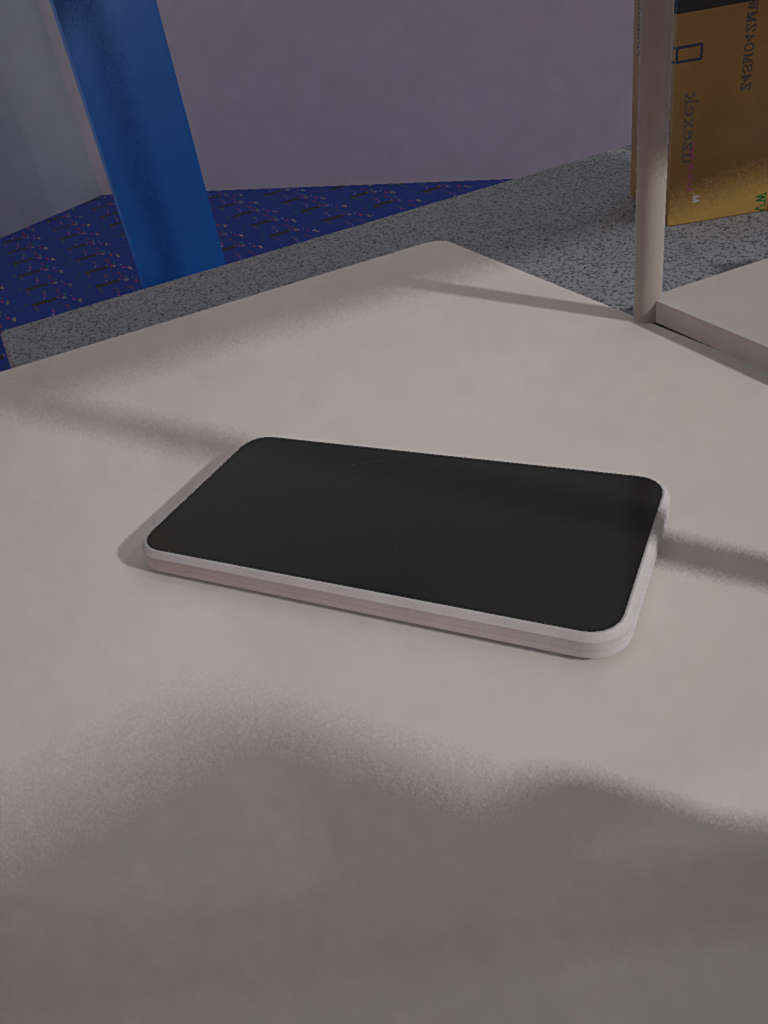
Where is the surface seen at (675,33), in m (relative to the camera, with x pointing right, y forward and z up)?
(0.140, 0.391, 0.229)

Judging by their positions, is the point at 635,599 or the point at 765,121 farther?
the point at 765,121

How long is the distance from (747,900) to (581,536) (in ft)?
0.32

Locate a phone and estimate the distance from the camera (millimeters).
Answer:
[427,540], 227 millimeters

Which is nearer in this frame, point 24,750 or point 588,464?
point 24,750

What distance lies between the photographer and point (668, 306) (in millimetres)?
330

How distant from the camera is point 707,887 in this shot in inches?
5.69

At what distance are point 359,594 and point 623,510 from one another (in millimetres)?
76

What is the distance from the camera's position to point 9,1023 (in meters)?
0.14

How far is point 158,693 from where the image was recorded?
0.20m

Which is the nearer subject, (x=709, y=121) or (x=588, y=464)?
(x=588, y=464)

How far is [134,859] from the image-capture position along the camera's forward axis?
16.7cm

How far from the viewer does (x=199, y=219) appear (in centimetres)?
178.6

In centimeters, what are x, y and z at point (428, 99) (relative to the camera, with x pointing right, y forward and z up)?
(17.0, 312.8, 158.0)

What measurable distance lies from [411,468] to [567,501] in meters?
0.05

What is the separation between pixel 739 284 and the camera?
0.34 meters

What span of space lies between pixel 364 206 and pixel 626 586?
3189 millimetres

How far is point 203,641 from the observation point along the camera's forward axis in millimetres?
219
